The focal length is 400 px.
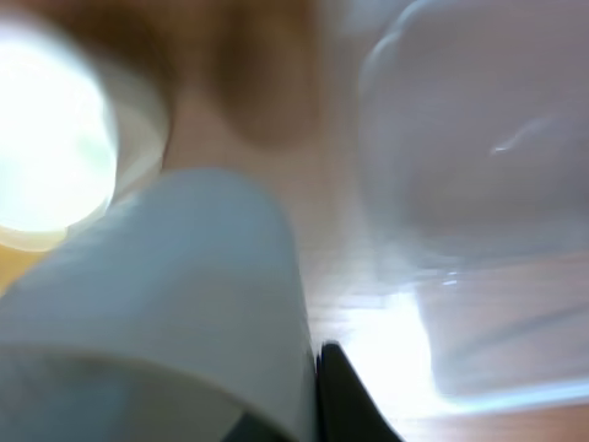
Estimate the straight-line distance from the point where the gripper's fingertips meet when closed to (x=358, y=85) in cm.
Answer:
19.1

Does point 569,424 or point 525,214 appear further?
point 569,424

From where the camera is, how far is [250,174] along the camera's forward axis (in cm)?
25.5

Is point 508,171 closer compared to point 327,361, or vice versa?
point 327,361

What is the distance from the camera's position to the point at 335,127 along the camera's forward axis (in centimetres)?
24.8

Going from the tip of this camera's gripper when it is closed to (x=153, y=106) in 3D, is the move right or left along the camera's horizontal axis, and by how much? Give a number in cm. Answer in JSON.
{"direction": "left", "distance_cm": 8.9}

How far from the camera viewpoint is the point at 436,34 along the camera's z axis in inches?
9.21

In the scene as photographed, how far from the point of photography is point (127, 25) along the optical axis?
24.2cm

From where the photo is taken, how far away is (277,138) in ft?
0.823

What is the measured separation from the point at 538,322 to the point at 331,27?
23.5cm

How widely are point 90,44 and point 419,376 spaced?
12.03 inches

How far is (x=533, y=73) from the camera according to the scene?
235 mm

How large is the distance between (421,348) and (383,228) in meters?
0.089

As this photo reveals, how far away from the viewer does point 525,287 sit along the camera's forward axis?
0.857 feet

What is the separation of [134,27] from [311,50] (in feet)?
0.354

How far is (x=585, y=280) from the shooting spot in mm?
258

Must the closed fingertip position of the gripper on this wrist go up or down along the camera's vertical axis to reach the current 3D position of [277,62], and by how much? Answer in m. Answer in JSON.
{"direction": "up", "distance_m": 0.130}

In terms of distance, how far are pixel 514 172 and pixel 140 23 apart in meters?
0.248

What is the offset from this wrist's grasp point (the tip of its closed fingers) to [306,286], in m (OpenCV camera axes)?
(0.007, 0.010, 0.172)

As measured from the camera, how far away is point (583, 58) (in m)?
0.233

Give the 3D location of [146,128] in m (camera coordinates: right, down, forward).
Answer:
(-0.093, -0.058, 0.253)

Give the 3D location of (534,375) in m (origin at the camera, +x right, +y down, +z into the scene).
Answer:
(0.168, 0.108, 0.273)

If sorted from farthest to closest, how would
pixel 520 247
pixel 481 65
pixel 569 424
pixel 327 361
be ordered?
pixel 569 424, pixel 520 247, pixel 481 65, pixel 327 361

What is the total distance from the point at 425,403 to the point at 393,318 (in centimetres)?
7.0

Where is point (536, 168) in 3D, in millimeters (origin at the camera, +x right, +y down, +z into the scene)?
(153, -33, 246)

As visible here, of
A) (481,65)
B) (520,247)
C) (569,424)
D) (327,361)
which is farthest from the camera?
(569,424)

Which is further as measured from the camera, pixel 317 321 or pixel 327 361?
pixel 317 321
